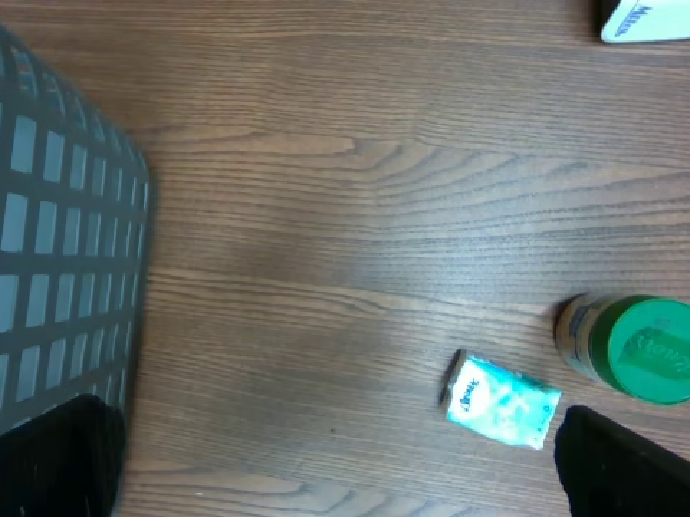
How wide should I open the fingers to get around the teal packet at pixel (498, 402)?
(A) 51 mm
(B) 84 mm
A

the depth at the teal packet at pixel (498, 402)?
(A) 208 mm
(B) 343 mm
B

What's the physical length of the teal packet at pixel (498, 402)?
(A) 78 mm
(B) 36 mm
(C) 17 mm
A

